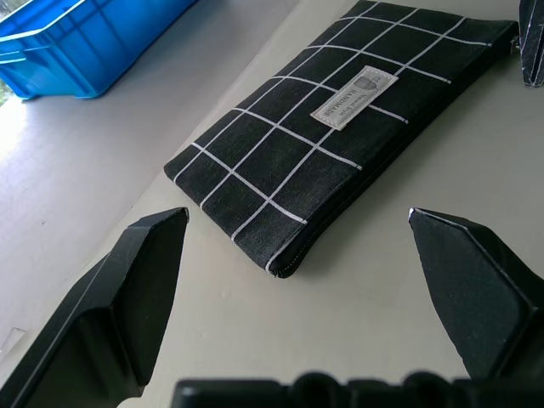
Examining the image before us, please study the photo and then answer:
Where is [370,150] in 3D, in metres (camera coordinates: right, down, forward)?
(0.052, -0.029, 0.178)

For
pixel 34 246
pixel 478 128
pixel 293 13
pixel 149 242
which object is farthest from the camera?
pixel 293 13

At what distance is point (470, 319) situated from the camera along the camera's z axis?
0.07 meters

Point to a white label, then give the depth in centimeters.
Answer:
(354, 90), 21.1 centimeters

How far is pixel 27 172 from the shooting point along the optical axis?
1.157 ft

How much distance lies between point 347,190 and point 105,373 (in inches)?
5.34

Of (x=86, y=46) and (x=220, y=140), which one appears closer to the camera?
(x=220, y=140)

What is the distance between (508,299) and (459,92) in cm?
17.3

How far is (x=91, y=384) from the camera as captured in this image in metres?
0.06

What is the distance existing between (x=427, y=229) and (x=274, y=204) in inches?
3.80

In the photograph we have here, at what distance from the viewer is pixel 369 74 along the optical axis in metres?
0.22

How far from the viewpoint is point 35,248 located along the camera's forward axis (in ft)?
0.87

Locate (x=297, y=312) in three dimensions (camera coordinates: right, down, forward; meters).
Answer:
(0.012, 0.051, 0.160)

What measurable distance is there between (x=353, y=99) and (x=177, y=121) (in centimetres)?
17.5

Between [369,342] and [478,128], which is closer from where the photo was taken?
[369,342]

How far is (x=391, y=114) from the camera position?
188 millimetres

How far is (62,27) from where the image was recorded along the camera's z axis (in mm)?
352

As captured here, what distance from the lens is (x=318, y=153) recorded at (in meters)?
0.19
